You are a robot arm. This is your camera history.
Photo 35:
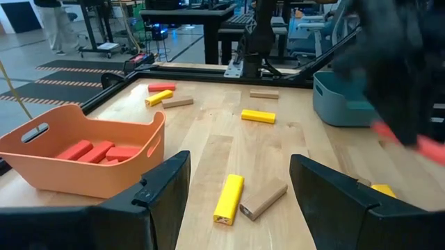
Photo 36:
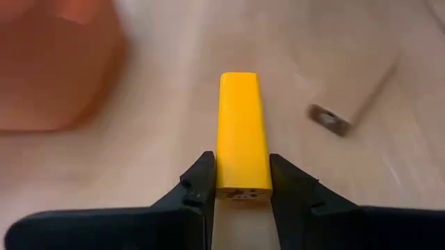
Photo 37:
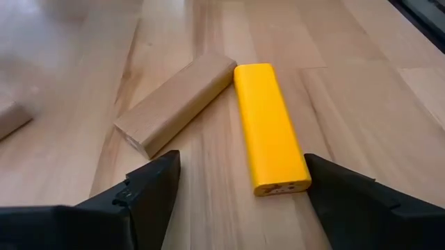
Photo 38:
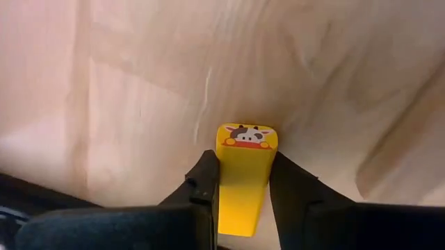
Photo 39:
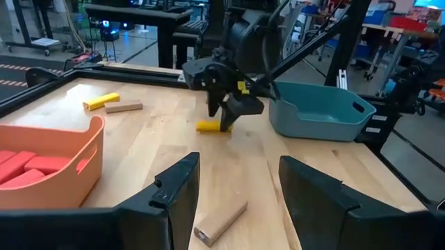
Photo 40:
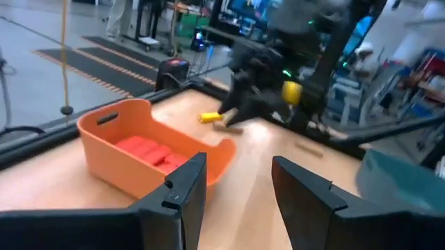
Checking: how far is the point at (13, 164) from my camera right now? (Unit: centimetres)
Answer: 29.6 cm
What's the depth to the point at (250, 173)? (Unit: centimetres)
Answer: 44.5 cm
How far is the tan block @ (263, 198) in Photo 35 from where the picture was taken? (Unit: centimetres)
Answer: 30.2 cm
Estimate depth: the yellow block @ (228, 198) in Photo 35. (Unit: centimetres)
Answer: 30.3 cm
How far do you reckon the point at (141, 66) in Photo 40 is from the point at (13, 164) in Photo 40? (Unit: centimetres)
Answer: 323.8 cm
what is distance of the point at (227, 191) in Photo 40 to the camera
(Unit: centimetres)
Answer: 38.0 cm
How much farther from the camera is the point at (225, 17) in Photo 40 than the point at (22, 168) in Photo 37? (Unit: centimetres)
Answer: 115.5 cm
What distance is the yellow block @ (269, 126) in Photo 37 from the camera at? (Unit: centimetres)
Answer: 10.4 cm
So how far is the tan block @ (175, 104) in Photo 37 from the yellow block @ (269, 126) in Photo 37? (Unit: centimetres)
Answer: 4.8 cm
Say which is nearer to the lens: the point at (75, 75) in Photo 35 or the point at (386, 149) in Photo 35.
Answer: the point at (386, 149) in Photo 35
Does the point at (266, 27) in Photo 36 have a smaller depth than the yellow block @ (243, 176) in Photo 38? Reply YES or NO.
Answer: NO
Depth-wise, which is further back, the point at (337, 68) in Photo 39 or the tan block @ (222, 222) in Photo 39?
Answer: the point at (337, 68) in Photo 39
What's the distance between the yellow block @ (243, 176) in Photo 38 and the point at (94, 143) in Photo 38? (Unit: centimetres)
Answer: 8.3 cm
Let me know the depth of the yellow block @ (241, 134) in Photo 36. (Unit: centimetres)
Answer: 10.2 cm
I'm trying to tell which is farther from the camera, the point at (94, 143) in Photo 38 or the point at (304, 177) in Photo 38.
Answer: the point at (94, 143) in Photo 38
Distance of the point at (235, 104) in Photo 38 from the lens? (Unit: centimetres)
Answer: 9.6 cm
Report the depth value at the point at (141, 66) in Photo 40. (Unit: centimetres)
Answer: 325.9 cm
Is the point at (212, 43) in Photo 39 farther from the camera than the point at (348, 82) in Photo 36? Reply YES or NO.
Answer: YES
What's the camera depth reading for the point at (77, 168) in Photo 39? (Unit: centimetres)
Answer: 24.4 cm
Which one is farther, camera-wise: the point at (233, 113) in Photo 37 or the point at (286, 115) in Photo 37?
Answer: the point at (233, 113) in Photo 37
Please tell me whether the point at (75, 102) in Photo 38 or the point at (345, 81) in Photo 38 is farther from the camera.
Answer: the point at (75, 102) in Photo 38
